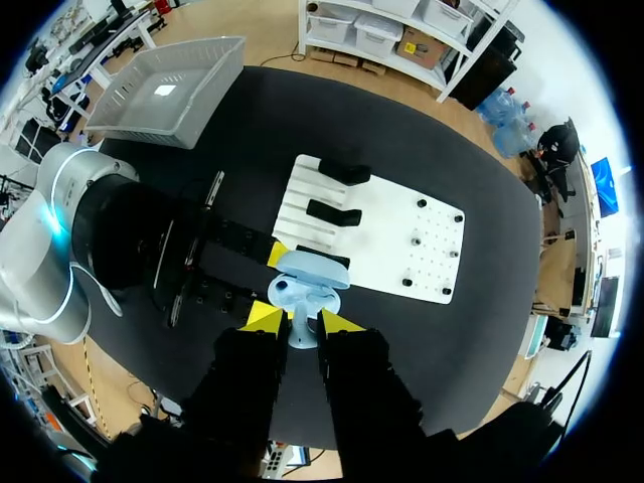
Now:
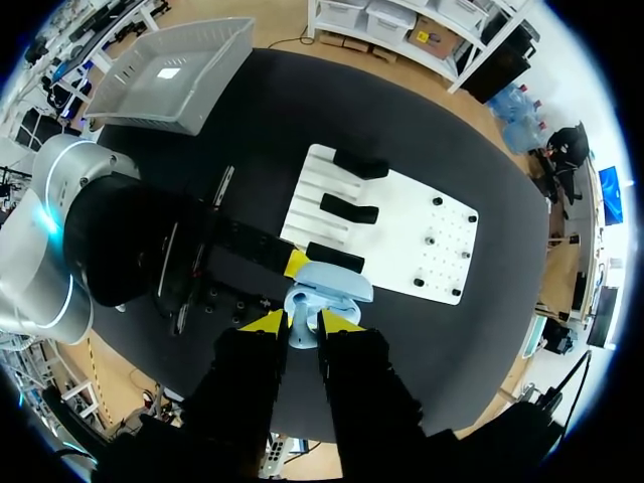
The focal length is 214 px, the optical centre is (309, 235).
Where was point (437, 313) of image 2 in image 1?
[429, 313]
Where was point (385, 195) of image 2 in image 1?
[370, 200]
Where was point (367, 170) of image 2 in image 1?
[351, 177]
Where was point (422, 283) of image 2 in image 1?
[410, 283]
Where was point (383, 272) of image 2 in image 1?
[371, 273]
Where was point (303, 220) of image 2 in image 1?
[292, 226]
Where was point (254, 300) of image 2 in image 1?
[241, 291]
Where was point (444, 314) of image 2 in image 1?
[436, 313]
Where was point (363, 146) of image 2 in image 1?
[347, 155]
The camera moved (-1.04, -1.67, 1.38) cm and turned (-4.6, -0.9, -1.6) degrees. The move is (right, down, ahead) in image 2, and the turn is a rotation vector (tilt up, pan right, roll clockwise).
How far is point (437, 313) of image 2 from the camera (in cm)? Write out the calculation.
Same point in image 1: (429, 313)
Lens distortion: too large to triangulate
Estimated depth ≈ 27.4 cm
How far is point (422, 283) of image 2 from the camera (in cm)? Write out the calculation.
Same point in image 1: (410, 283)
Lens distortion: too large to triangulate
Estimated depth ≈ 25.8 cm
